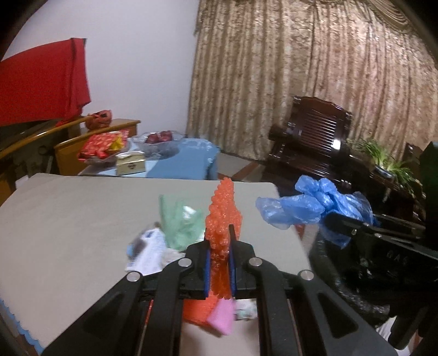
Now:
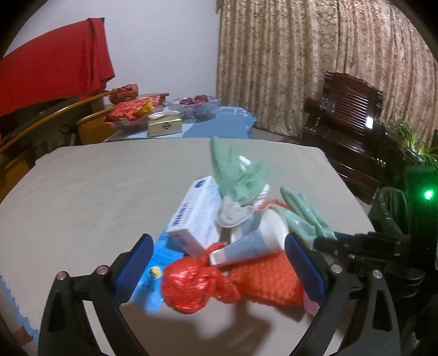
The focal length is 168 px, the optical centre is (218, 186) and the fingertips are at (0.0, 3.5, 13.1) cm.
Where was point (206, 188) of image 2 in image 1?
[154, 238]
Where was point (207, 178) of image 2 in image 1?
[156, 230]
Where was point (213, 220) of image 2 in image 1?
[158, 263]
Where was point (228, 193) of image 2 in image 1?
[171, 242]
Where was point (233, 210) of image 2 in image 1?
[172, 256]
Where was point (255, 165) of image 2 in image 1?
[197, 214]
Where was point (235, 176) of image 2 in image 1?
[177, 227]
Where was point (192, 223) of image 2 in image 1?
[141, 267]
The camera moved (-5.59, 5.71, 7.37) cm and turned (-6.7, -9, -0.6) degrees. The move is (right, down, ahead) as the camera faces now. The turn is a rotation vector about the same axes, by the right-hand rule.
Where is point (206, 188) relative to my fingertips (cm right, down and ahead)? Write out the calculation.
In image 1: (154, 238)
Lens distortion: too large to triangulate
Depth by eye ≈ 22.2 cm
Right of the camera = (x - centre x) · depth / focal length = (206 - 218) · 22.2 / 168 = -1.6 cm
Down from the camera = (y - centre y) · depth / focal length = (188 - 186) · 22.2 / 168 = 0.3 cm
From the fingertips = (right, down, depth) - fingertips = (-1.6, 0.3, 22.2) - (0.0, 3.5, 13.1) = (-1.6, -3.2, 9.1) cm
Between the fingers? no
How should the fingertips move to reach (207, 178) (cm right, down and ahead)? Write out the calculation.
In image 1: (156, 230)
Lens distortion: too large to triangulate
Depth by eye ≈ 24.1 cm
Right of the camera = (x - centre x) · depth / focal length = (207 - 218) · 24.1 / 168 = -1.6 cm
Down from the camera = (y - centre y) · depth / focal length = (178 - 186) · 24.1 / 168 = -1.1 cm
From the fingertips = (right, down, depth) - fingertips = (-1.6, -1.1, 24.1) - (0.0, 3.5, 13.1) = (-1.6, -4.6, 11.0) cm
Between the fingers? no
